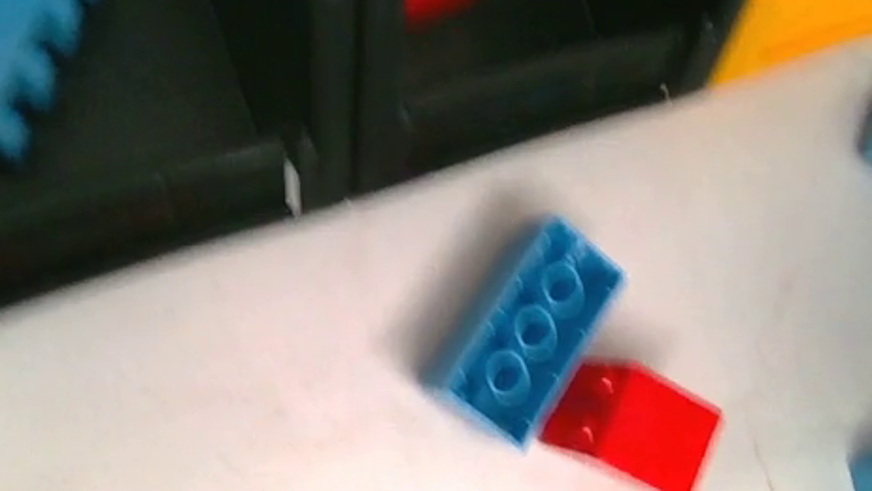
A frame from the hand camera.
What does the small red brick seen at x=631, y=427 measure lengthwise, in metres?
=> The longest visible dimension of the small red brick seen at x=631, y=427 is 0.046 metres.
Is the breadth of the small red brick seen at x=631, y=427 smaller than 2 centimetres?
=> nope
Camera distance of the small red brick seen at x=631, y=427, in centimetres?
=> Seen from the camera, the small red brick seen at x=631, y=427 lies at a depth of 21.9 centimetres.
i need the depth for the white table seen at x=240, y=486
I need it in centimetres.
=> The z-distance from the camera to the white table seen at x=240, y=486 is 21.5 centimetres.
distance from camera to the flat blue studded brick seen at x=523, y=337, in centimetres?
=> Relative to the camera, the flat blue studded brick seen at x=523, y=337 sits at a depth of 22.4 centimetres.
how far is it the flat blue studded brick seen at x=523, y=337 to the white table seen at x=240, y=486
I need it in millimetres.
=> The white table seen at x=240, y=486 lies at a distance from the flat blue studded brick seen at x=523, y=337 of about 95 millimetres.
